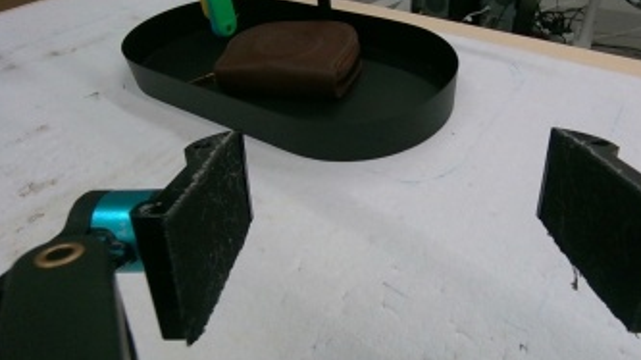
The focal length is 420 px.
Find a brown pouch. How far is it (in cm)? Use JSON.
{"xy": [289, 58], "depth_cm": 31.3}
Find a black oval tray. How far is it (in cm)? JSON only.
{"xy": [362, 126], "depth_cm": 24.7}
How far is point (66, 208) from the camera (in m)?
0.25
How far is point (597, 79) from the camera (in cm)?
32.2
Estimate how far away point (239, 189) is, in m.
0.12
